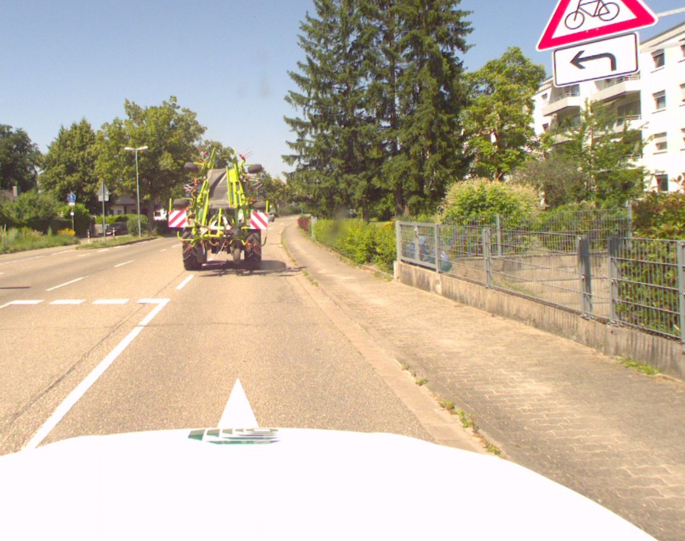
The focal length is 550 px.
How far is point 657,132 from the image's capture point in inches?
1671

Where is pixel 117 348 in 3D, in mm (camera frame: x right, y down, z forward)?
(-2703, 930, 6318)

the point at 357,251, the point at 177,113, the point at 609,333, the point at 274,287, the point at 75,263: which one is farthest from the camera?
the point at 177,113

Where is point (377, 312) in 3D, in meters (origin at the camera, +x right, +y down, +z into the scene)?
(0.45, 0.62, 9.10)

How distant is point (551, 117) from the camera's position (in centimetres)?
5467

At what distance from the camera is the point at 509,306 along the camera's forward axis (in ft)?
26.7

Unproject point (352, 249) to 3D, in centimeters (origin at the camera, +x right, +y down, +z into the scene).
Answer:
(15, -66, 1774)

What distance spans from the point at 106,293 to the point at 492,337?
765cm

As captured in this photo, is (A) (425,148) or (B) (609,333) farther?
(A) (425,148)

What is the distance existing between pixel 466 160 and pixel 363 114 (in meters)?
7.46

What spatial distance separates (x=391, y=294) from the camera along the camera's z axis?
35.4 ft

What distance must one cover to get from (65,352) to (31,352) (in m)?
0.46

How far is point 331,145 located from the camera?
3697 centimetres

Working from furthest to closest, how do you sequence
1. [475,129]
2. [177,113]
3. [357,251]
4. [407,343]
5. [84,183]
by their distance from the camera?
[84,183], [475,129], [177,113], [357,251], [407,343]

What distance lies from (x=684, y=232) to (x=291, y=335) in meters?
4.21

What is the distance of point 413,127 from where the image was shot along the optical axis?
35888 millimetres

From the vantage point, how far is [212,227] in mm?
13974

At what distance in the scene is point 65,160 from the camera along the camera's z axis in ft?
171

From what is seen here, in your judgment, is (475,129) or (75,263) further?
(475,129)

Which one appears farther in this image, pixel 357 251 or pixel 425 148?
pixel 425 148

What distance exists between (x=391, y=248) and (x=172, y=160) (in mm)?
30673

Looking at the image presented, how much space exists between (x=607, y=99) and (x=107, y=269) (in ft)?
139

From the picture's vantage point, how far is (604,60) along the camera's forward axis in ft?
16.1
